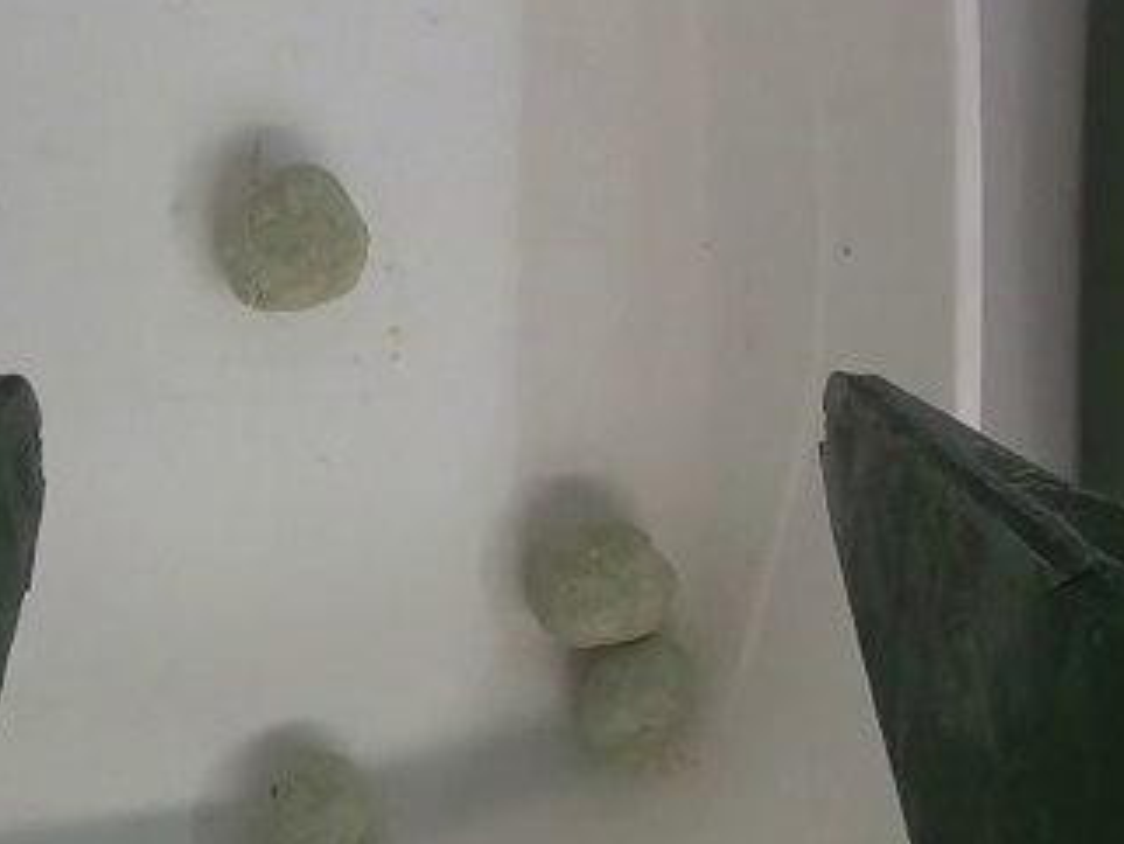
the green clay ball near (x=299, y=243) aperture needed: 32 millimetres
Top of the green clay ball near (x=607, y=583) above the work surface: 22 millimetres
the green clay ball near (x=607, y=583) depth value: 331 millimetres
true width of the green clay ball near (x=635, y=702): 30 millimetres
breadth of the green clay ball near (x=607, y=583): 36 millimetres
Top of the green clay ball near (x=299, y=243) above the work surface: 20 millimetres
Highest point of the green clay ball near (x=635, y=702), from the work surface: 18 millimetres
